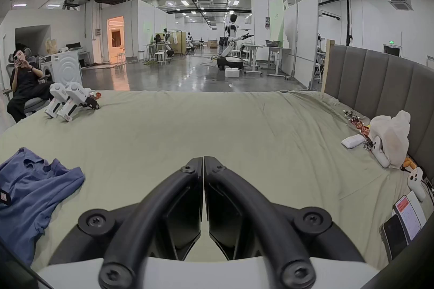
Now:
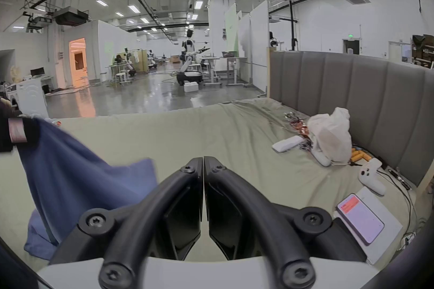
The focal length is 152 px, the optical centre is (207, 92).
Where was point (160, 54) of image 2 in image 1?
[198, 38]
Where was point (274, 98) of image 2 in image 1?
[330, 93]
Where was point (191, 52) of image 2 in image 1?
[234, 37]
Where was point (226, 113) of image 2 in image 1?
[287, 102]
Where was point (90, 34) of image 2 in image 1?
[129, 13]
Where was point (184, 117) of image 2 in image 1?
[243, 101]
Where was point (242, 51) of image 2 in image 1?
[287, 42]
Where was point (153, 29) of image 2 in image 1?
[193, 12]
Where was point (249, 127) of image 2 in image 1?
[314, 119]
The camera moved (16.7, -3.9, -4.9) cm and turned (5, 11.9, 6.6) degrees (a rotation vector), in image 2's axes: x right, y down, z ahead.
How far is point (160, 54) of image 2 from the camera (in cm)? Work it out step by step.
Match in image 1: (198, 38)
Lens distortion: small
With the camera's turn undone = (198, 38) rotated by (-5, -11.9, -6.6) degrees = (161, 54)
Shift in x = 161 - 160 = 1 px, too small to triangulate
Depth by eye ≈ 702.8 cm
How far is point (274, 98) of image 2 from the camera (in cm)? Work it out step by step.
Match in image 1: (330, 93)
Lens distortion: too large to triangulate
Depth by eye ≈ 101.5 cm
